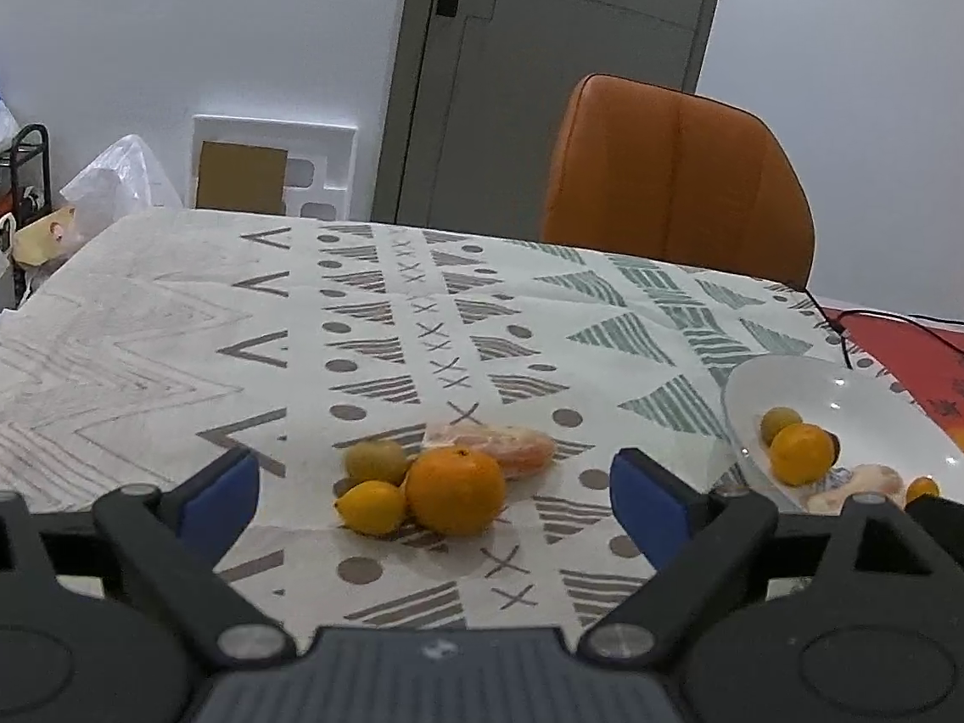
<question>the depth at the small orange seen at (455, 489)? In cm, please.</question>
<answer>25.4 cm</answer>
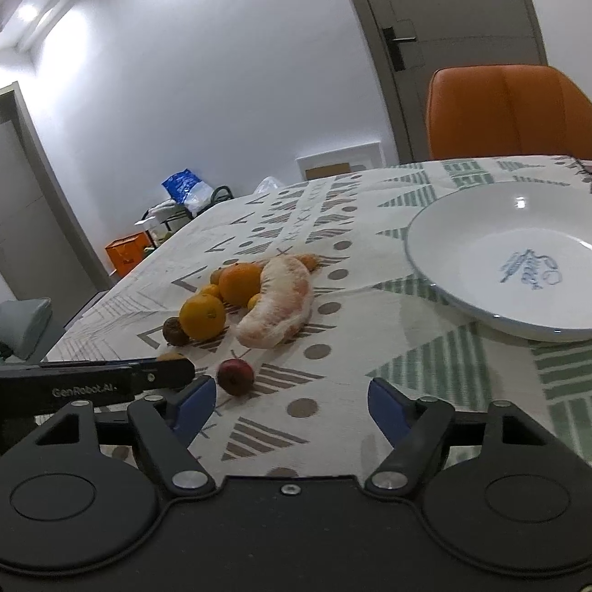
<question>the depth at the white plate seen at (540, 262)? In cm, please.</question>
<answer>20.9 cm</answer>
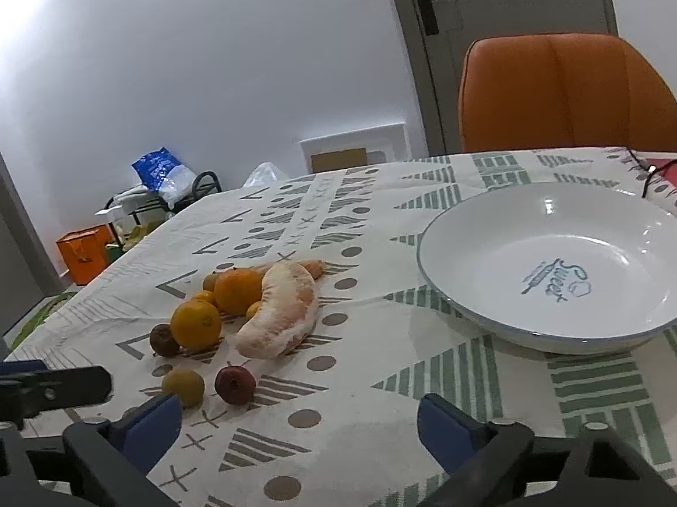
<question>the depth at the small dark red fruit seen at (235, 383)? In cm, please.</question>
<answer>25.5 cm</answer>
